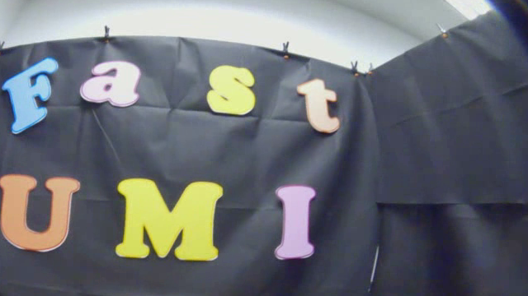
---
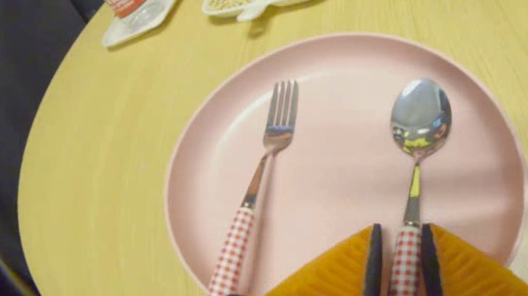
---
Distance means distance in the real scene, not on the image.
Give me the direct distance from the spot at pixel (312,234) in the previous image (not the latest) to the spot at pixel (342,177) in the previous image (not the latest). Estimated: 300 mm.
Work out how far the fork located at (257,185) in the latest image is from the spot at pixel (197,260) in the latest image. I'd say 66 mm.
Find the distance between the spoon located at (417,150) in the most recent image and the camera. The depth is 158 mm.
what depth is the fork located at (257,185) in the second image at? Estimated at 186 mm.
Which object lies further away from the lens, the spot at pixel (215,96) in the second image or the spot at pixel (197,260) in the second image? The farther one is the spot at pixel (215,96) in the second image.
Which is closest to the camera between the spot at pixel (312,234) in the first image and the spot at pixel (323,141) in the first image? The spot at pixel (312,234) in the first image.
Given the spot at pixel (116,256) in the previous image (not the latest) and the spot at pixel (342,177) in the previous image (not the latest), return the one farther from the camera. The spot at pixel (342,177) in the previous image (not the latest), I'd say.
